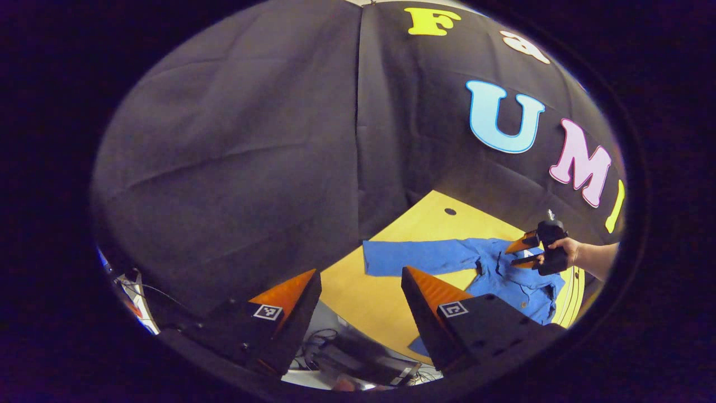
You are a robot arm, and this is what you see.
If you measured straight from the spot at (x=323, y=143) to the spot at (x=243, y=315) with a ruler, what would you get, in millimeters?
703
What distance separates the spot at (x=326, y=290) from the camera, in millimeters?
373
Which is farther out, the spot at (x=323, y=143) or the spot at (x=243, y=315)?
spot at (x=323, y=143)
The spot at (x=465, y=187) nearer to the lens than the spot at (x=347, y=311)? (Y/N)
N.
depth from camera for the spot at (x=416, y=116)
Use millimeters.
682
